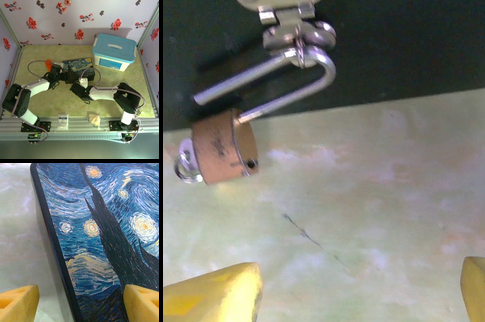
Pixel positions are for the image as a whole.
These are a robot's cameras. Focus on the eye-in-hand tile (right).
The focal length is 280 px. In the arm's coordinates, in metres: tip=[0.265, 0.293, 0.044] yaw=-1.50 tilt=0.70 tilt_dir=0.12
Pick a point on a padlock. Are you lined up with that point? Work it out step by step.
Padlock: pixel (223, 151)
Spot straight below the gripper: (364, 265)
Offset right in the image ≈ -0.058 m
Offset up in the image ≈ 0.049 m
Image right, in the arm's axes = (cos(yaw), sin(yaw)) = (cos(-1.50), sin(-1.50)) = (0.071, -0.997)
Image up, in the arm's axes = (-sin(yaw), cos(yaw)) = (0.997, 0.071)
Move = offset right × image right + offset up × image up = -0.058 × (0.071, -0.997) + 0.049 × (0.997, 0.071) = (0.045, 0.061) m
Goal = tip + move = (0.265, 0.293) + (0.045, 0.061) = (0.310, 0.354) m
Length of the move = √(0.045² + 0.061²) = 0.076 m
Lined up (within 0.02 m)? 0.076 ≥ 0.02, so no
